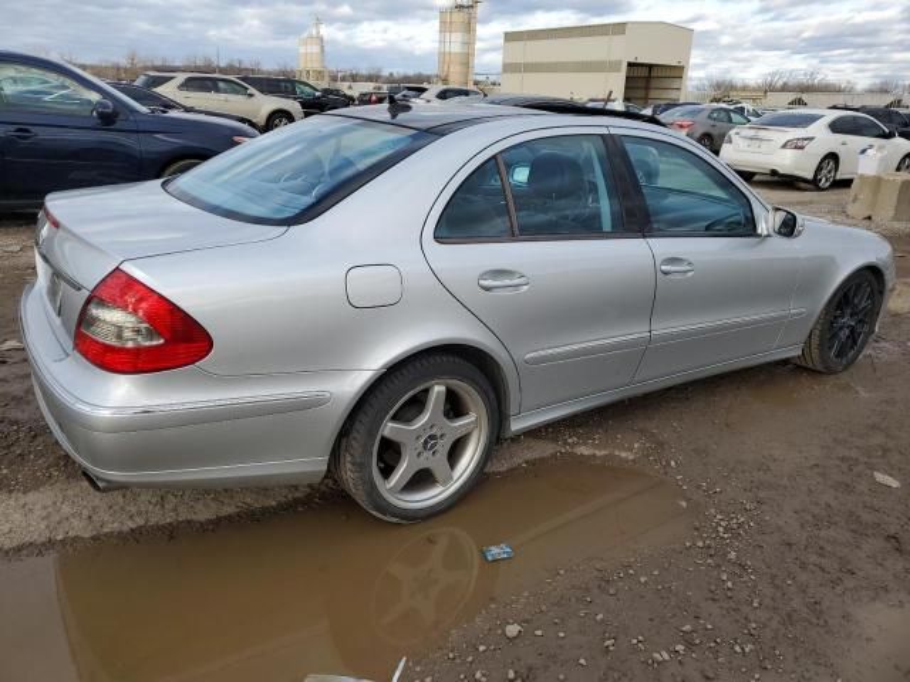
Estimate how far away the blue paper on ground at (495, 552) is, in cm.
274.0
